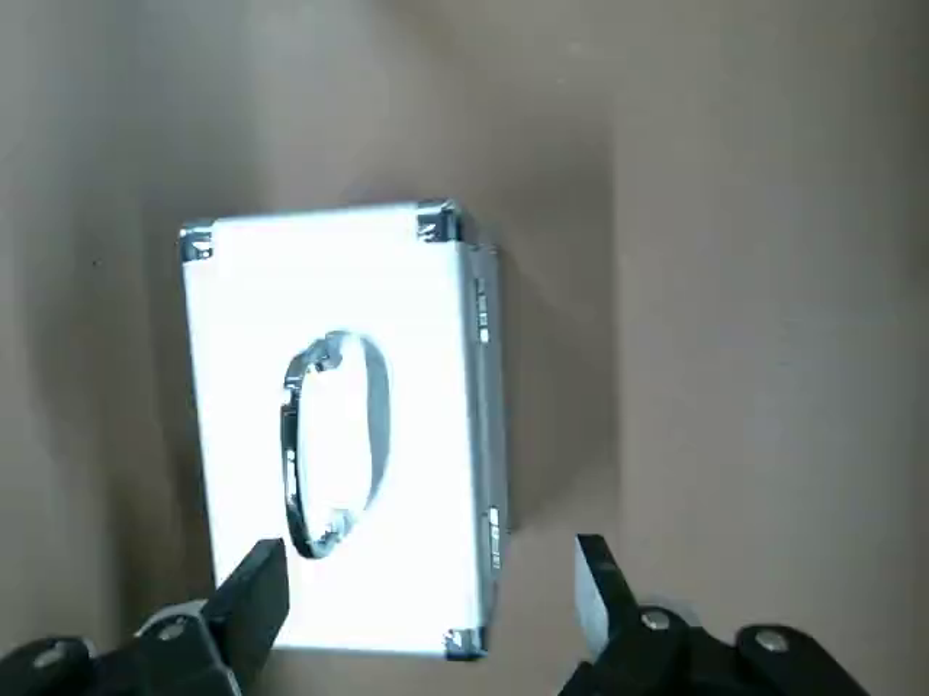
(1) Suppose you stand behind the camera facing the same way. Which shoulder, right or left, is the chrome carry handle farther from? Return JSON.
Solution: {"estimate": "right"}
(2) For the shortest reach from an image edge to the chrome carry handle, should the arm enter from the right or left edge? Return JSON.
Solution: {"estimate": "left"}
